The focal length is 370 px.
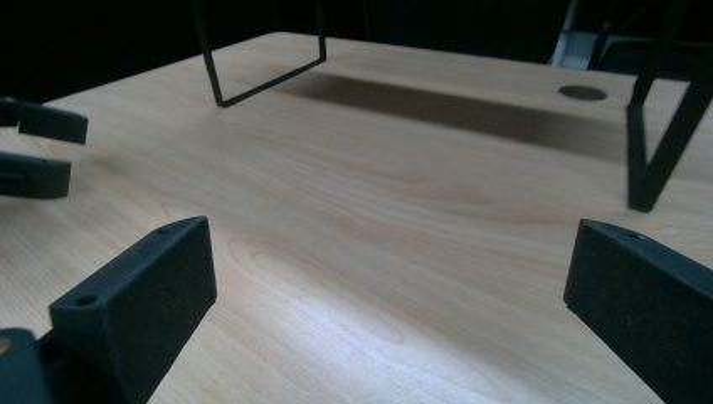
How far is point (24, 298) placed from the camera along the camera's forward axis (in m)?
0.26

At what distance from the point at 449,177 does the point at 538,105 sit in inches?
9.88

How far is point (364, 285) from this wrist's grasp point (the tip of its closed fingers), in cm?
15.8

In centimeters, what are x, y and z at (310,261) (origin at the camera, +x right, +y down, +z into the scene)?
(-3.5, 4.5, 28.2)

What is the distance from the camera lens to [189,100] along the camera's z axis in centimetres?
56.4

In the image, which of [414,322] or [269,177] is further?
[269,177]

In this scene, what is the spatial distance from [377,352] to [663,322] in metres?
0.17

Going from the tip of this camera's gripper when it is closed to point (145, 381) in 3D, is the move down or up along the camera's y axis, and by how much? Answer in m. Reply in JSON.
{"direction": "down", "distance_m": 0.025}

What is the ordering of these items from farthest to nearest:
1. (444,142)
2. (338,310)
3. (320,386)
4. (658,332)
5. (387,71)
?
(387,71)
(444,142)
(338,310)
(320,386)
(658,332)

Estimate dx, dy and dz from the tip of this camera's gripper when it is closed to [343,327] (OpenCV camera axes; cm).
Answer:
(-1.6, 7.1, 12.2)

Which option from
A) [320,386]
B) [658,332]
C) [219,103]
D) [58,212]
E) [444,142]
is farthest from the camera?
[219,103]

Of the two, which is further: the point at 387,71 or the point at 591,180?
the point at 387,71

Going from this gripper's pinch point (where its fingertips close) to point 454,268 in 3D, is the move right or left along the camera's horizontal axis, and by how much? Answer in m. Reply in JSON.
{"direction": "right", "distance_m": 0.066}

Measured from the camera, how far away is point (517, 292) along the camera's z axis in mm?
254

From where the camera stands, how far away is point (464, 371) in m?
0.21

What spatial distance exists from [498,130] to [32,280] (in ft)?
1.59

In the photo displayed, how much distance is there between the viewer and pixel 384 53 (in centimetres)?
76.4

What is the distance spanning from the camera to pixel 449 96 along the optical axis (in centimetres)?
55.8

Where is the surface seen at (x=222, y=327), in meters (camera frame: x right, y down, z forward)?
(-0.086, 0.081, 0.237)

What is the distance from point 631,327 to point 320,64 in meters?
0.71

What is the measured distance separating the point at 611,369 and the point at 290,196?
27.4cm

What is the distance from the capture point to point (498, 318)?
236 mm

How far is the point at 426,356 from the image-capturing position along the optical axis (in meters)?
0.22

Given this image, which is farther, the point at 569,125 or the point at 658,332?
the point at 569,125

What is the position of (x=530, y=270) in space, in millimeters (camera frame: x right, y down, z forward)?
(130, 50, 270)

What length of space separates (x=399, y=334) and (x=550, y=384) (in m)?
0.09

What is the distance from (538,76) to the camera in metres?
0.63
